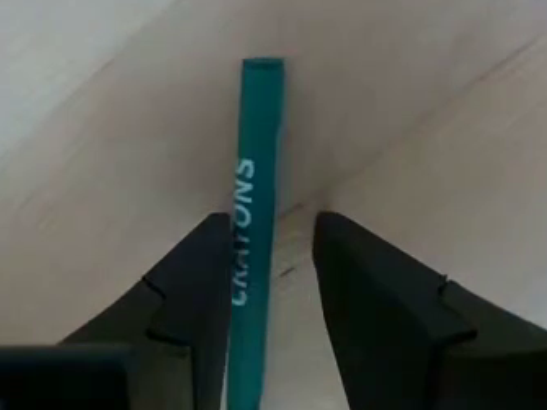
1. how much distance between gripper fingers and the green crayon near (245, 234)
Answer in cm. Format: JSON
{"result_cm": 1.0}
